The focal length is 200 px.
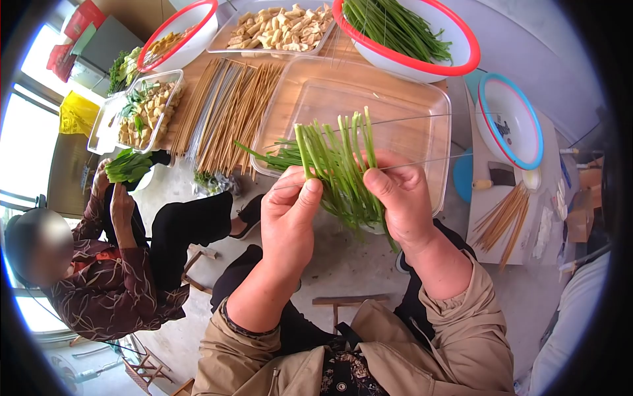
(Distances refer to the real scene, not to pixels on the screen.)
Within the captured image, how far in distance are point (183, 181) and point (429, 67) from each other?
1182 mm

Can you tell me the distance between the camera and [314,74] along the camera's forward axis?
43.0 cm

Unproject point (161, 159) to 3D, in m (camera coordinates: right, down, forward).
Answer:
(-0.697, -0.144, 0.777)

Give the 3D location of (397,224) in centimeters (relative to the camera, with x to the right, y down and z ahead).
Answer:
(9.6, 3.7, 20.1)

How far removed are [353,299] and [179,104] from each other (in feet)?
3.194

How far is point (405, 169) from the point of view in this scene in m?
0.199

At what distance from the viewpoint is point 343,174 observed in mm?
204

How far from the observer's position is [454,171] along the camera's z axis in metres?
0.726

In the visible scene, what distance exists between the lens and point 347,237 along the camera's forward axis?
2.686ft

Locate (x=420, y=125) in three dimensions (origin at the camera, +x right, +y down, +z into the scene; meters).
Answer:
(0.243, -0.138, 0.372)

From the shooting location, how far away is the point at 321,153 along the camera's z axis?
0.609ft

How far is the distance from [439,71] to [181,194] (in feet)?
4.003

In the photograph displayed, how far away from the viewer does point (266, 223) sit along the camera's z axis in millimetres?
225

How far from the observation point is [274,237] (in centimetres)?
21.3

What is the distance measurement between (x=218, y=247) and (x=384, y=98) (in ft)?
3.055

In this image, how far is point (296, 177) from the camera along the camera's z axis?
216 mm
